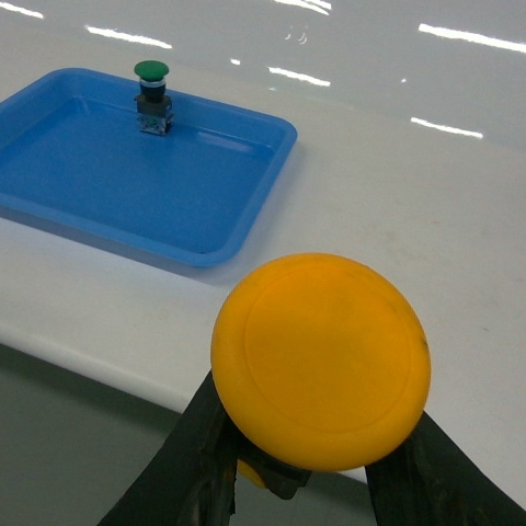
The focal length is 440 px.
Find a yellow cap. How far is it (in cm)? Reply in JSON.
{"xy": [320, 351], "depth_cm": 7.0}
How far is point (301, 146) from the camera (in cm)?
54.9
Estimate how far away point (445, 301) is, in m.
0.403
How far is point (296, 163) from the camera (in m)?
0.521
